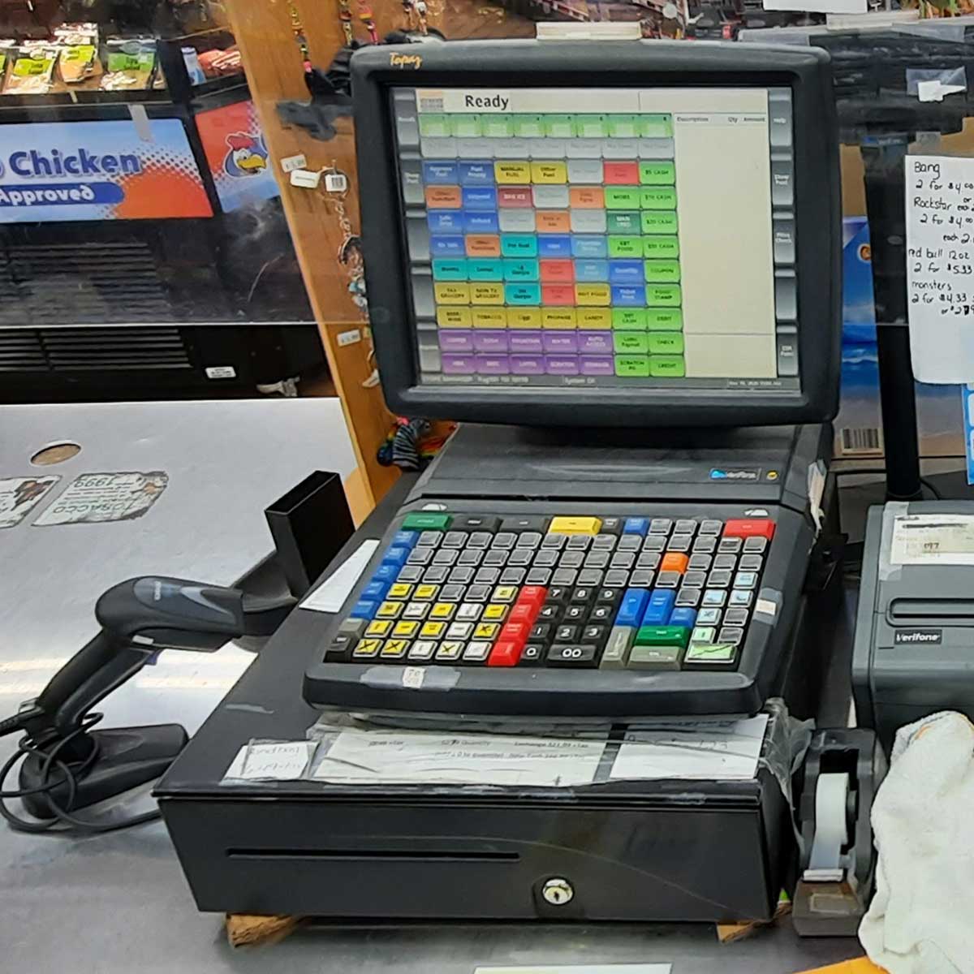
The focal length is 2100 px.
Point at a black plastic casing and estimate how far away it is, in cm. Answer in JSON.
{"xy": [605, 75], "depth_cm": 158.8}
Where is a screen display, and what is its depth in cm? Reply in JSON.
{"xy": [599, 237], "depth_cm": 165.5}
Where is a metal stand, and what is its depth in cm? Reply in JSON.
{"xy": [892, 315], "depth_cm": 175.4}
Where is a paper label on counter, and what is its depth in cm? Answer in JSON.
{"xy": [458, 759], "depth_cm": 149.2}
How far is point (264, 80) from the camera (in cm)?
183.4
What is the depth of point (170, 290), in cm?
207.4
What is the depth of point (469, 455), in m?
1.747
